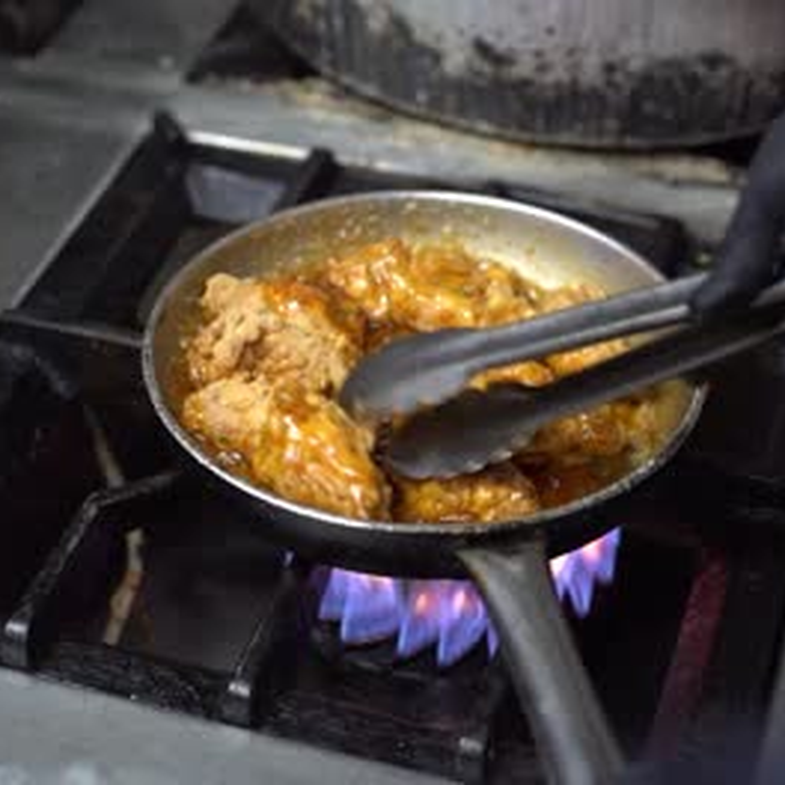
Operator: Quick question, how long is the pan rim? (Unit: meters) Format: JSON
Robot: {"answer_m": 0.224}
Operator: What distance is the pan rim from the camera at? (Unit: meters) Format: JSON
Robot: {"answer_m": 1.028}
